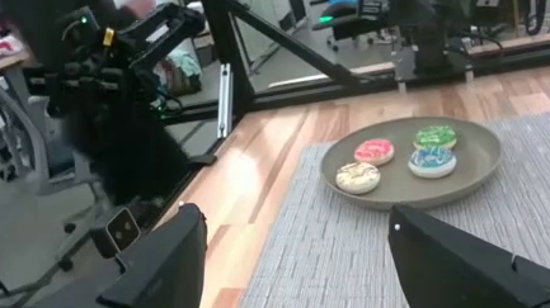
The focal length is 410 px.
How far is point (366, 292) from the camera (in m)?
0.343
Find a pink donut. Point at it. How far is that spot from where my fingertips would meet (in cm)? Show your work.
Where the fingertips would meet: at (299, 219), depth ≈ 10.9 cm
Pink donut: at (375, 151), depth ≈ 50.9 cm
Ahead = object depth - fingertip depth = 50.9 - 10.9 = 40.0 cm
Right of the fingertips ≈ 13.3 cm
Down from the fingertips ≈ -1.6 cm
Total distance = √(ahead² + right² + down²) = √(40.0² + 13.3² + (-1.6)²) = 42.2 cm
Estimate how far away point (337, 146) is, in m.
0.542
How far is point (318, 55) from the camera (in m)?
0.759
